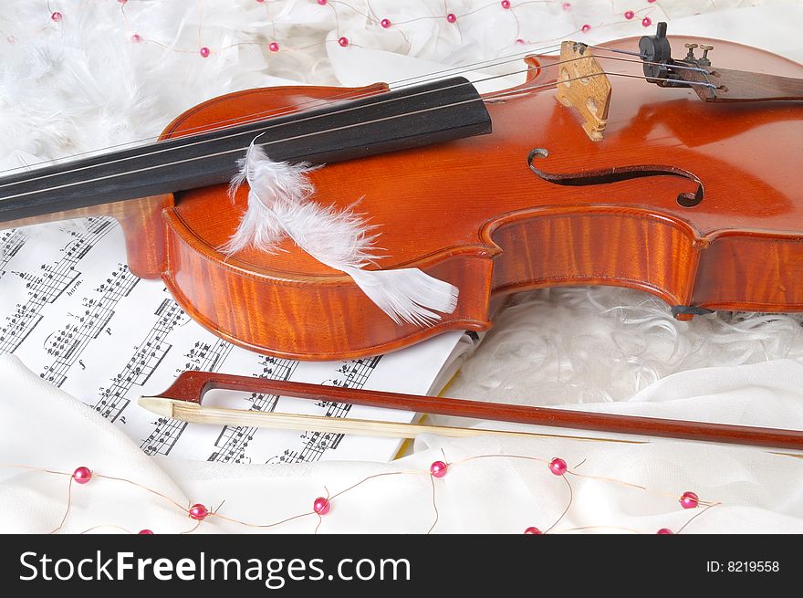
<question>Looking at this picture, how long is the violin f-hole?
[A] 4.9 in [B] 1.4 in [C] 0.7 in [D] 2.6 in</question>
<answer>[D] 2.6 in</answer>
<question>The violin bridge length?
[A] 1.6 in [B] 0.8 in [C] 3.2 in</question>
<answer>[A] 1.6 in</answer>
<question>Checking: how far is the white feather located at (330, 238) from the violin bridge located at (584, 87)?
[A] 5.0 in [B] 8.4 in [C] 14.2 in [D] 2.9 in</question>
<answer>[A] 5.0 in</answer>
